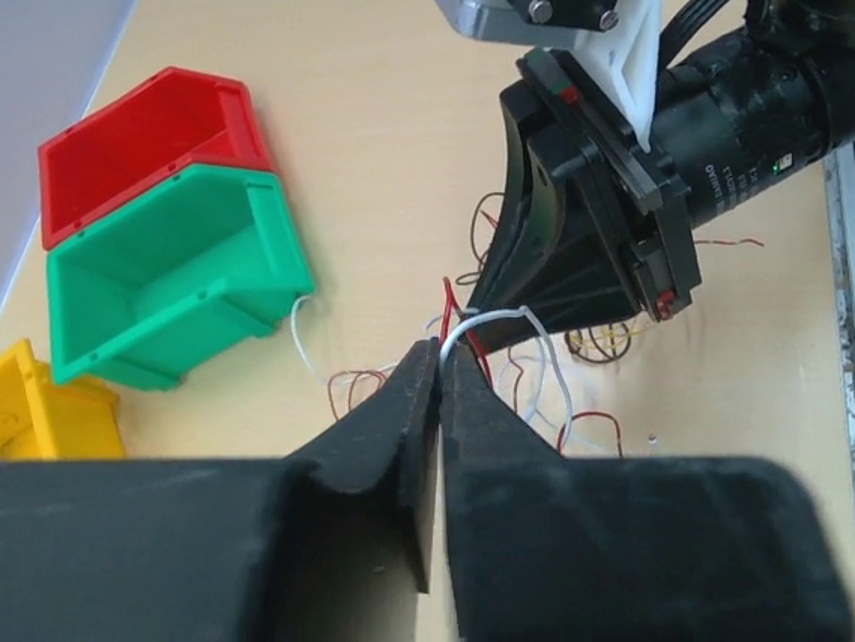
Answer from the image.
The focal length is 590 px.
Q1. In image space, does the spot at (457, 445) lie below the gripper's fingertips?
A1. yes

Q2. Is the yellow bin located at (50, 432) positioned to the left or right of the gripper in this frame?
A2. left

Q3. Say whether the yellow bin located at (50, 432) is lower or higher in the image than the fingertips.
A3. lower

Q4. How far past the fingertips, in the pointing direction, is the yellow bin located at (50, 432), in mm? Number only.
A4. 90

